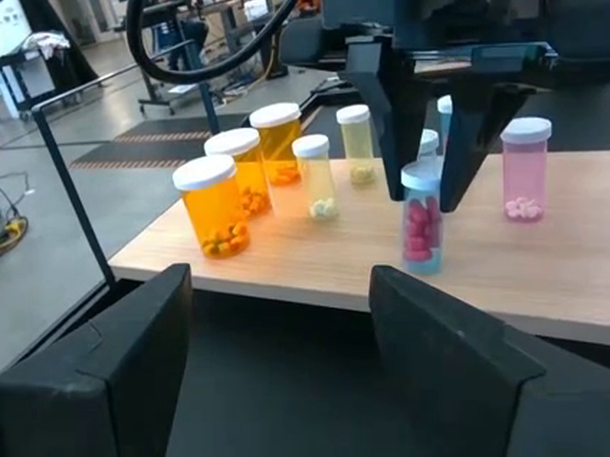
[request] Please indicate whether the robot's gripper is to the left or right of the shelf board near (581, 272) in the image.
[reply] left
[request] In terms of horizontal position, is the slim pink medicine bottle near (420, 229) to the right of the gripper?
[reply] yes
